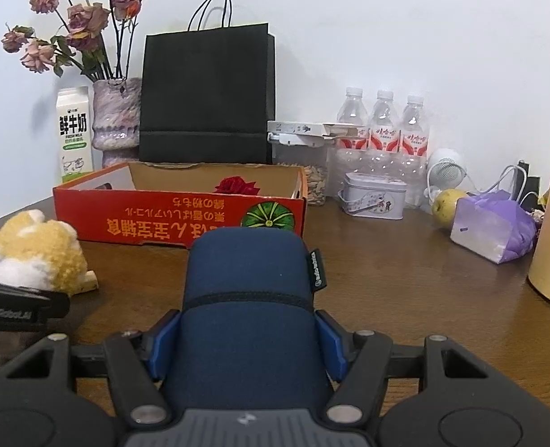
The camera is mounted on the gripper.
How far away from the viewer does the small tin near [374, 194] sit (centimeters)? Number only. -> 54.6
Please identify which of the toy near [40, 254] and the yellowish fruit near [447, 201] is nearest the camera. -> toy
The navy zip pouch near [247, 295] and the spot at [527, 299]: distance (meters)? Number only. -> 0.354
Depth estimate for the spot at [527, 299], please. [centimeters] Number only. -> 29.8
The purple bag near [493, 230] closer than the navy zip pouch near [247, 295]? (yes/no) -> no
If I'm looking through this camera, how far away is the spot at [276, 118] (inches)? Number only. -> 26.4
